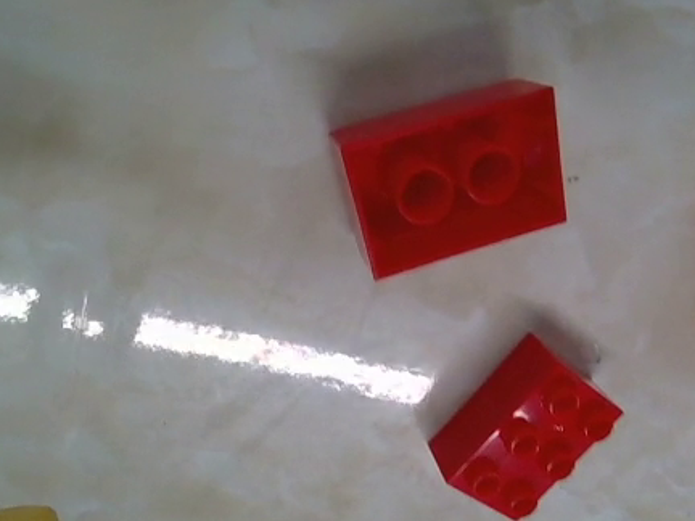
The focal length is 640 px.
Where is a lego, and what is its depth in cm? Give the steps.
Location: (452, 176)
Edges: (354, 205), (558, 145)
Span in the image = √((558 - 354)² + (205 - 145)²) = 213 px
Physical span ≈ 4.8 cm
Distance = focal length · physical span / span in the image = 640 · 4.8 / 213 = 14.4 cm
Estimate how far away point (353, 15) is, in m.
0.141
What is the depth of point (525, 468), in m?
0.185
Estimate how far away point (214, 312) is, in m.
0.165
